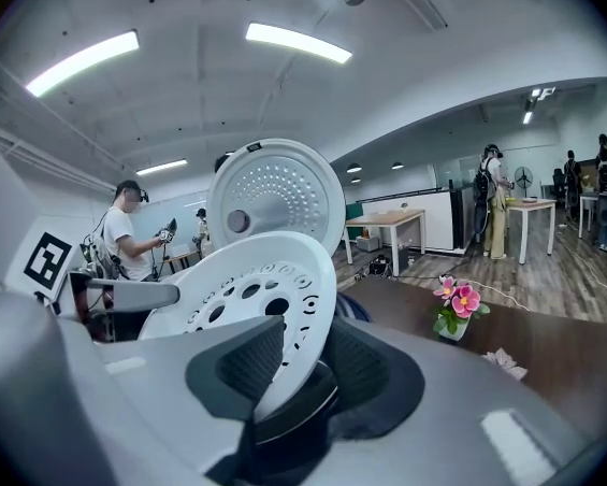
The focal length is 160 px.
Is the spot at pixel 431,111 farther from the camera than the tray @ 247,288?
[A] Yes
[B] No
A
